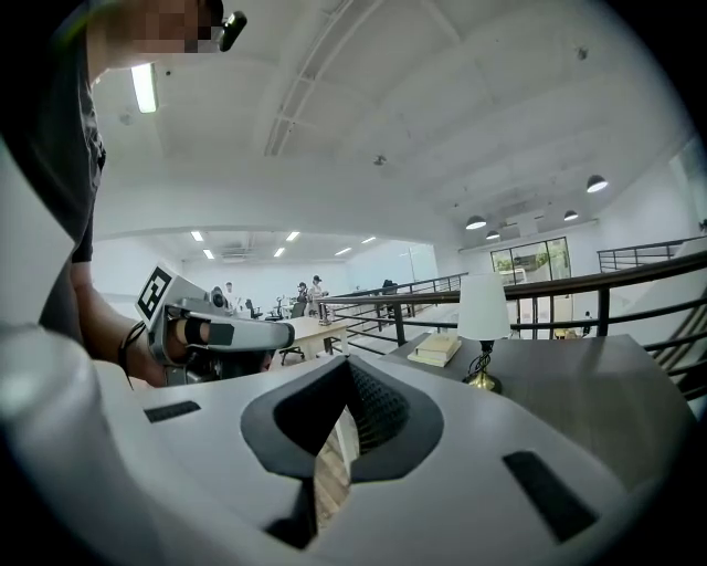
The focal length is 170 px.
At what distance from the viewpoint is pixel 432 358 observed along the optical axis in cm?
66.7

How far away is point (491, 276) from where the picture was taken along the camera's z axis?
1.321ft

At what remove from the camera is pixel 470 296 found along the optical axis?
428 millimetres

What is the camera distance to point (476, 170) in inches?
119.59

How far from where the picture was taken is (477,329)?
392 millimetres

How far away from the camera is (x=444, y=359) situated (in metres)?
0.628

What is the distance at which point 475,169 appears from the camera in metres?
3.010
